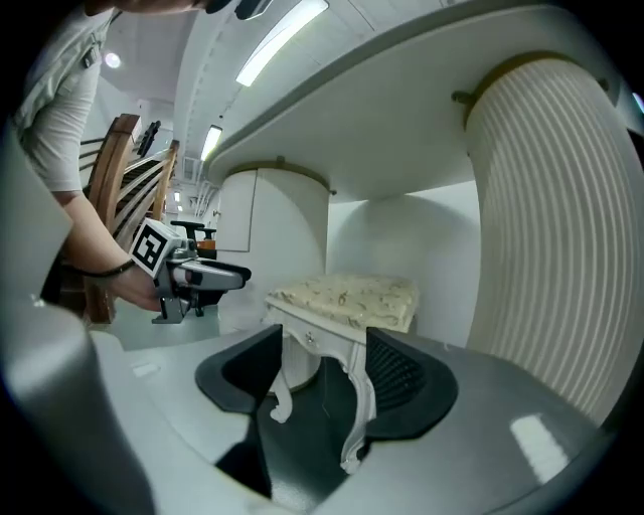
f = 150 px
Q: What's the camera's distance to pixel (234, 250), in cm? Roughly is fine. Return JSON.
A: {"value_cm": 37}
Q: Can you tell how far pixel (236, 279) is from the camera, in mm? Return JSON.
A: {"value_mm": 221}
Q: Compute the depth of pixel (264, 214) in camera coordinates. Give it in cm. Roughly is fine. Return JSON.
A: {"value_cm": 38}
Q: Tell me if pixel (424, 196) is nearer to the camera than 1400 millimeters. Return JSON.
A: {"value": true}
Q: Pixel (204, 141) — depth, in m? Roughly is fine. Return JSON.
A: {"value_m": 2.38}
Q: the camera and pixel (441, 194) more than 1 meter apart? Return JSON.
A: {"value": false}
